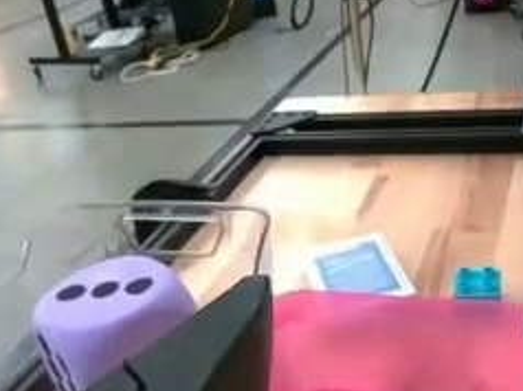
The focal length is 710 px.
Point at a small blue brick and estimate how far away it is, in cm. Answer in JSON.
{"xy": [477, 280], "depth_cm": 48.5}
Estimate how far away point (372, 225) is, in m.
0.615
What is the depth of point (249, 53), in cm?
433.5
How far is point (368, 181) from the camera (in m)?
0.691
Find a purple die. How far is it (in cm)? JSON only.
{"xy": [106, 313], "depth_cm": 40.2}
